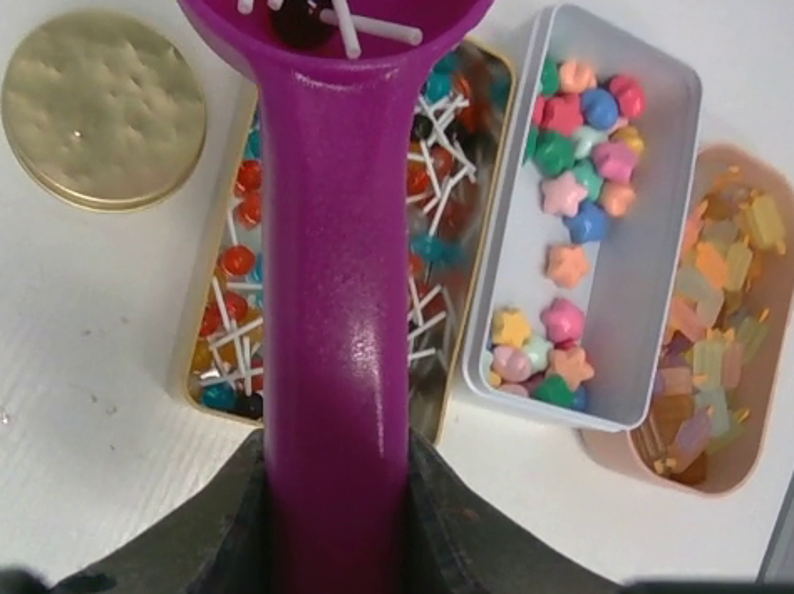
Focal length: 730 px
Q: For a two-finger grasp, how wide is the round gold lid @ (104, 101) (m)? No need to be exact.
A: I'd estimate 0.08 metres.
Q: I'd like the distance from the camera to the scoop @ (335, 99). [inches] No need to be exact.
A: Roughly 4 inches.
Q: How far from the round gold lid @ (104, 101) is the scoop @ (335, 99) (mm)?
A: 227 millimetres
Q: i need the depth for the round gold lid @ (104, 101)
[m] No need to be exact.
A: Somewhere near 0.30 metres.
